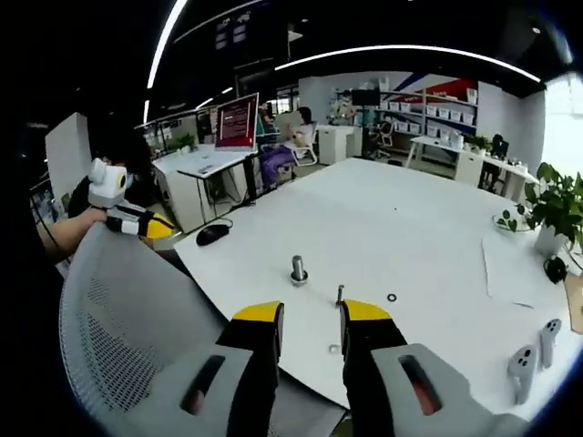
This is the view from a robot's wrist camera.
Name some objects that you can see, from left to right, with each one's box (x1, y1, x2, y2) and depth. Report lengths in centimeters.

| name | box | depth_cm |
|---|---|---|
| black computer mouse | [196, 224, 230, 246] | 53.3 |
| computer monitor | [215, 93, 259, 151] | 75.5 |
| white storage bin | [426, 105, 437, 117] | 376.0 |

